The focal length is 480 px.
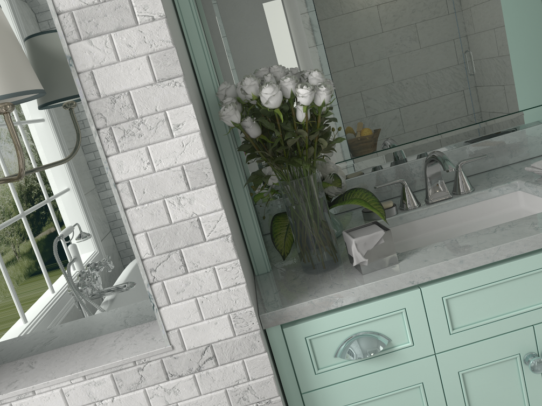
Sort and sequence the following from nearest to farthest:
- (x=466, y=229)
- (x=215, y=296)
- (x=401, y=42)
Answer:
(x=215, y=296) → (x=466, y=229) → (x=401, y=42)

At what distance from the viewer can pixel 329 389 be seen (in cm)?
140

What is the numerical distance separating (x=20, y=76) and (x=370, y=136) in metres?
1.35

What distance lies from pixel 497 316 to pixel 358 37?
1.14m

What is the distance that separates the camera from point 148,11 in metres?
1.07

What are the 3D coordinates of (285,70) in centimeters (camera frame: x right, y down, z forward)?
(4, -40, 142)

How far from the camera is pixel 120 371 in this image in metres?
1.25

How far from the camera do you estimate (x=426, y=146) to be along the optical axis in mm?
1987

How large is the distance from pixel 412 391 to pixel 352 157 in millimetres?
933

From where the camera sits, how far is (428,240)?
178 cm

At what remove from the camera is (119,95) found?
1100 millimetres

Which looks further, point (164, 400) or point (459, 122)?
point (459, 122)

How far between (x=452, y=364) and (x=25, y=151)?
4.41 ft

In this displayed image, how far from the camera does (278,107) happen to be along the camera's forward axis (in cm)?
128

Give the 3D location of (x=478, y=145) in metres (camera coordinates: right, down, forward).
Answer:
(0.88, -0.24, 2.00)

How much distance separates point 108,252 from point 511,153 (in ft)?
5.45

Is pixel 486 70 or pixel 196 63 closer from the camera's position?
pixel 196 63

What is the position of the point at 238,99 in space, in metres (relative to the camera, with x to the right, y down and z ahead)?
(-0.10, -0.31, 1.41)

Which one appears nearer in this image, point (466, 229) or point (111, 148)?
point (111, 148)

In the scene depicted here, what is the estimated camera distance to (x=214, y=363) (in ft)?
4.15

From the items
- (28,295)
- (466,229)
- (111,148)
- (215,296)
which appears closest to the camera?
(111,148)

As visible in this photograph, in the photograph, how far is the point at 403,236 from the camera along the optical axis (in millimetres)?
1828

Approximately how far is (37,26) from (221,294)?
0.84 metres
